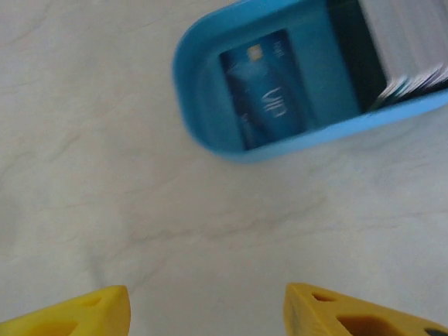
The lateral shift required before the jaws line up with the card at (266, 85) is 0.047 m right.
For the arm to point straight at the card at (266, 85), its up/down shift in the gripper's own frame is 0.041 m up.
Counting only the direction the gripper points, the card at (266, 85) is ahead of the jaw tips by 0.167 m.
